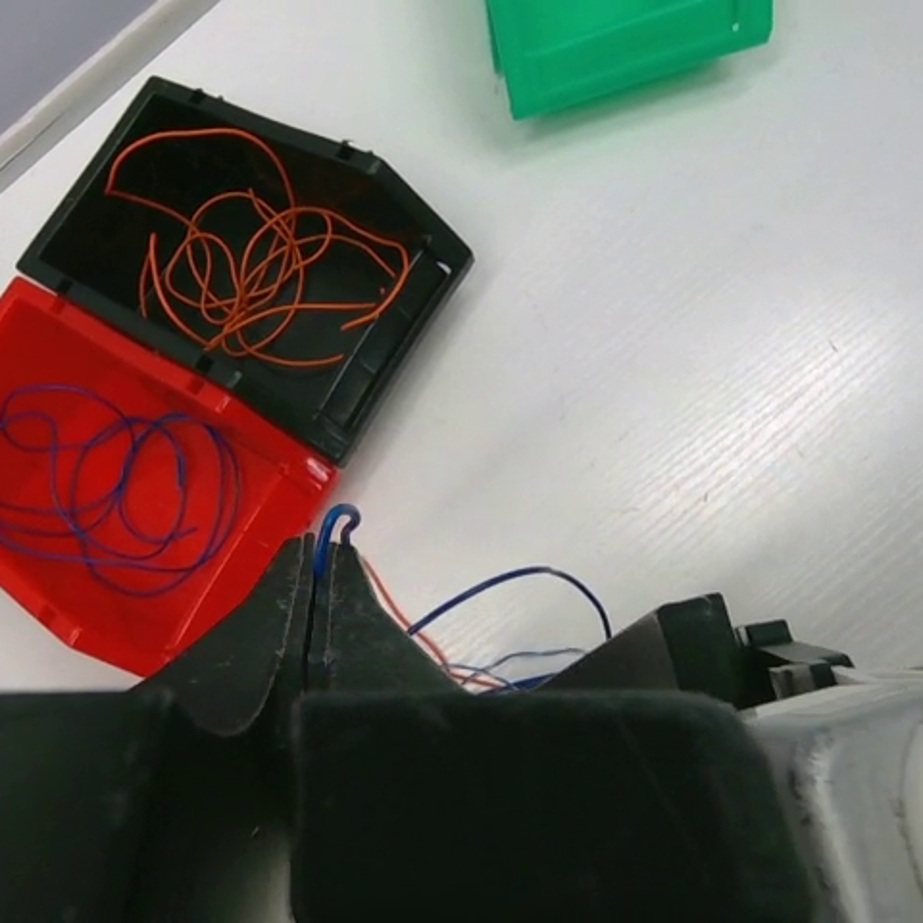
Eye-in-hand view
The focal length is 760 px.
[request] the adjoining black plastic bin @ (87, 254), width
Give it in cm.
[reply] 11.7 cm
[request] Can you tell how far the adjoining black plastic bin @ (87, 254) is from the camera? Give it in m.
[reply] 0.370 m
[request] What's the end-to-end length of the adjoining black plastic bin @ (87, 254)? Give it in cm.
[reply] 17.8 cm
